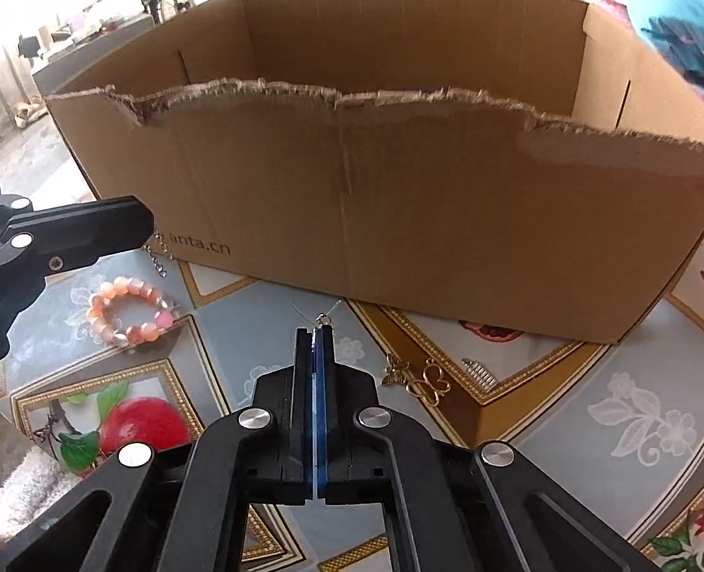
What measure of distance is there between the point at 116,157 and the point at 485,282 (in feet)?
0.53

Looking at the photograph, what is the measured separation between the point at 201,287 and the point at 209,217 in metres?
0.05

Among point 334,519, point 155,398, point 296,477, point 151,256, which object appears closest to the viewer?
point 296,477

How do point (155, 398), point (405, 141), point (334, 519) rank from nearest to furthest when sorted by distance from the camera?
point (405, 141)
point (334, 519)
point (155, 398)

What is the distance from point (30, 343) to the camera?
17.0cm

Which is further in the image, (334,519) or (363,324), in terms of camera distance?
(363,324)

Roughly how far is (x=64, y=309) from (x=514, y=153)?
240 mm

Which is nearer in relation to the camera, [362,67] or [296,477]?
[296,477]

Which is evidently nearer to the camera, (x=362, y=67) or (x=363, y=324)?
(x=363, y=324)

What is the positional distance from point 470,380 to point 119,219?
0.492 feet

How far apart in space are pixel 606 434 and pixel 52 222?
22.1cm

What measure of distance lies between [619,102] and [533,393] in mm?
152

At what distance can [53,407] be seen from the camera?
149 millimetres

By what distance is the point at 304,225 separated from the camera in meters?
0.14

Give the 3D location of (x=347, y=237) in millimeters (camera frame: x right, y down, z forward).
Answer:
(-2, -17, 139)

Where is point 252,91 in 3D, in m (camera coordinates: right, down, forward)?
(-0.027, -0.054, 0.096)

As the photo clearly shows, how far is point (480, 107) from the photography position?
83mm

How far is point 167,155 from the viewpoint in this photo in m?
0.13

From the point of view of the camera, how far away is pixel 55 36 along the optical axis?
1026 millimetres

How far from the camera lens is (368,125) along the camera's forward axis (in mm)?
97

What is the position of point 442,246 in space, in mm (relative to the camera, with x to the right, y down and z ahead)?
(31, -13, 129)

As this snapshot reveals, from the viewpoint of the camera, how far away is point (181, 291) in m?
0.19

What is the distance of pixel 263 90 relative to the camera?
0.10 meters
